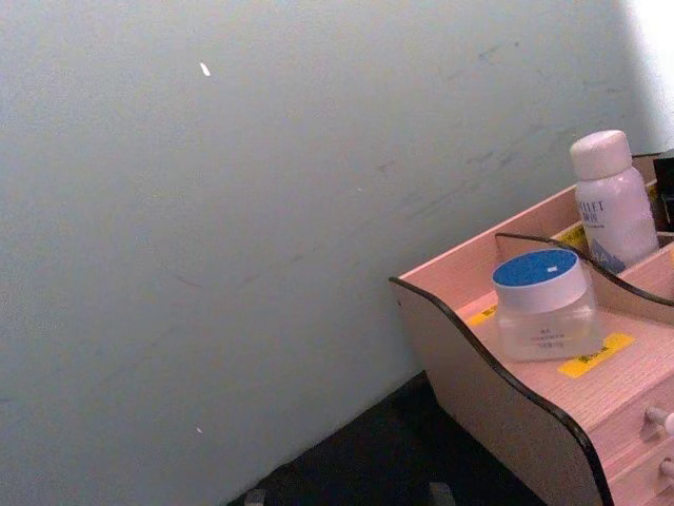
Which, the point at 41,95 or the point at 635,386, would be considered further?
the point at 41,95

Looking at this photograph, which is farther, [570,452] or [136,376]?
[136,376]

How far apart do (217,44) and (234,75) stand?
2.9 centimetres

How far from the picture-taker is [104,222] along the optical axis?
0.364 m

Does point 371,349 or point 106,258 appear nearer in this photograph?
point 106,258

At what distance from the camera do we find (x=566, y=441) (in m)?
0.246

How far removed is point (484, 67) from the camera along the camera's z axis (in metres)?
0.470

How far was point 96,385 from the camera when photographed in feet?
1.233

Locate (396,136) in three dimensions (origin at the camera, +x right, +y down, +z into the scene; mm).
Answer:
(62, -118, 445)

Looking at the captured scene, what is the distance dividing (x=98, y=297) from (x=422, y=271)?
304 millimetres

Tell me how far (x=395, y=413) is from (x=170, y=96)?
39.4cm

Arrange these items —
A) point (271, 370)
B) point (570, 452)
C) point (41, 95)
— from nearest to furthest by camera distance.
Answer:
point (570, 452), point (41, 95), point (271, 370)

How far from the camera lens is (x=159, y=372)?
39.6 cm

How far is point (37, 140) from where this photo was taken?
0.340 m

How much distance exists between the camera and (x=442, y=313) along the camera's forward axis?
12.72 inches

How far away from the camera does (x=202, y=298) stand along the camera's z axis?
0.401 m

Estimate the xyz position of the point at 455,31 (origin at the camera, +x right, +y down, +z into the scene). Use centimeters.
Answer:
(12.7, -23.5, 45.0)

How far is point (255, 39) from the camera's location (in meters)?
0.385

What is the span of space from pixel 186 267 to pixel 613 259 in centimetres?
39.5

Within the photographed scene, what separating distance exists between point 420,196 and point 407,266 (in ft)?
0.261

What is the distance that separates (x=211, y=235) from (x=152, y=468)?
0.238 meters

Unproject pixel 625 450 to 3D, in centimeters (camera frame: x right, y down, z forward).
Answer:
(18.9, 13.5, 27.2)

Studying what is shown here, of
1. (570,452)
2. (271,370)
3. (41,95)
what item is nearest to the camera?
(570,452)
